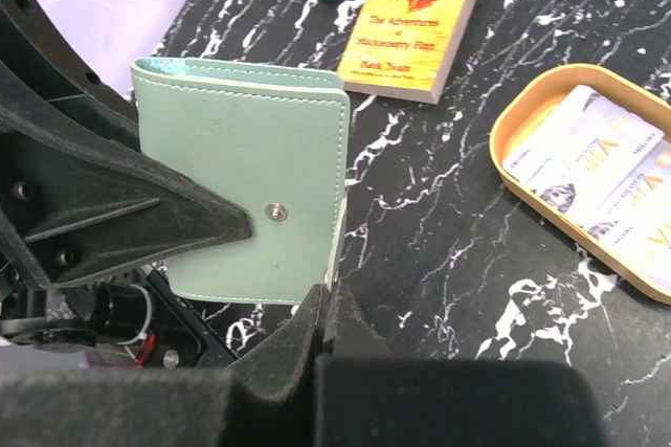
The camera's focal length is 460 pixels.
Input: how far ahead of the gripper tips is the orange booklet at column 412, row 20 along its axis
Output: 34.6 centimeters
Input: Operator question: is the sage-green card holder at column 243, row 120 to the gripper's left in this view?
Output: Yes
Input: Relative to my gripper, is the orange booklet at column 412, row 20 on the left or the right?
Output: Right
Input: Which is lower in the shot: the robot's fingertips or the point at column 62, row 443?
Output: The point at column 62, row 443
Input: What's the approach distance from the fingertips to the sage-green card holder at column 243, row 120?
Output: 5.3 centimeters
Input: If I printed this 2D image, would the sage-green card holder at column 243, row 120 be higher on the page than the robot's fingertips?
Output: Yes
